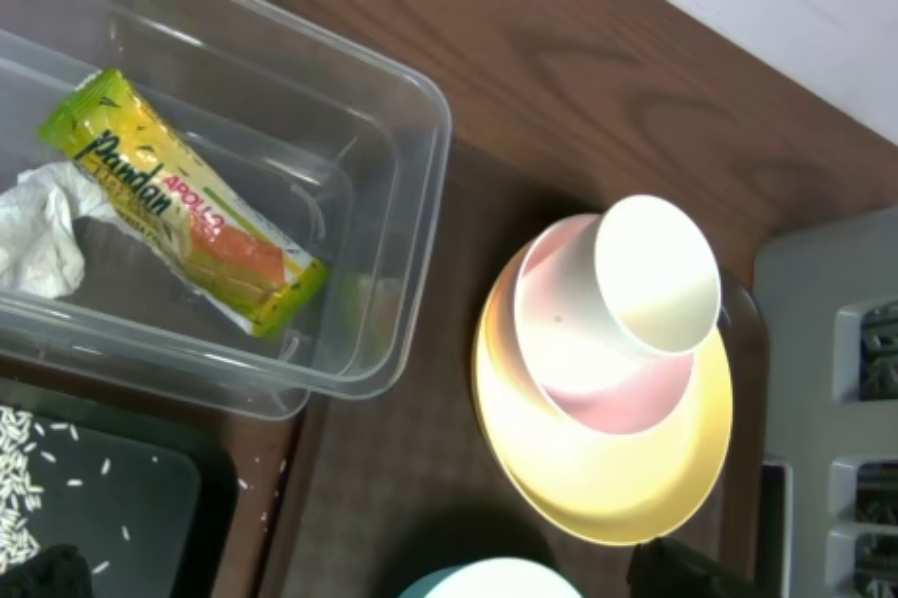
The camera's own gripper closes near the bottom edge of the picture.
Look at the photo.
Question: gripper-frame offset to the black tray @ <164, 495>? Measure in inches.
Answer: left by 3.5 inches; down by 4.5 inches; forward by 6.2 inches

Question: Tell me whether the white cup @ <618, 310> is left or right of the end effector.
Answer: right

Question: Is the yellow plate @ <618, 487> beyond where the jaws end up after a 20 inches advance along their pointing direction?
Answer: nope

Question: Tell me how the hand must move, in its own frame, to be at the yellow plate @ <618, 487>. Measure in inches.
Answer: right by 6.1 inches; down by 6.5 inches; forward by 9.1 inches

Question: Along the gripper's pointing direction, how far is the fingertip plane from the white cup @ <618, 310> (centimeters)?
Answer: about 20.1 centimeters

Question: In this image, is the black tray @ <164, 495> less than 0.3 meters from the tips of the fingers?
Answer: yep

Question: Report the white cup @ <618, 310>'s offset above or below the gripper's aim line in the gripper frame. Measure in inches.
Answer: down by 1.6 inches

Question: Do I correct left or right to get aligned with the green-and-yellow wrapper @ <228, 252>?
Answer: left

